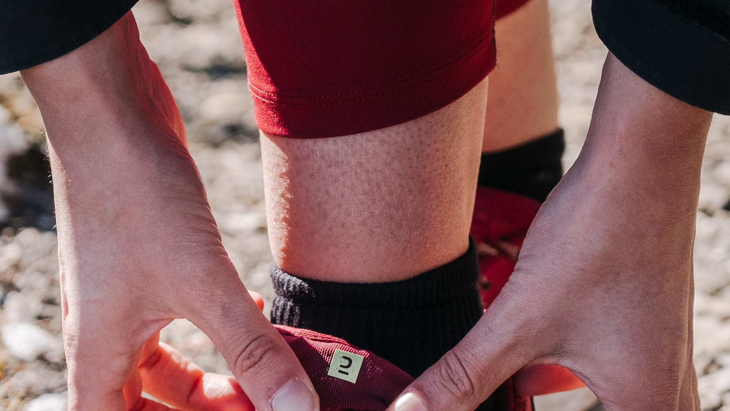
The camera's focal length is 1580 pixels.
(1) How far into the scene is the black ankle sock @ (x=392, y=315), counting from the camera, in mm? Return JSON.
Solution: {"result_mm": 535}
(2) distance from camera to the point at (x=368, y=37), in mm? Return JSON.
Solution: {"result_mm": 482}
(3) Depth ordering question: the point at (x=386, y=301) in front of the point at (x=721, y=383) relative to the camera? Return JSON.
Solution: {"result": true}
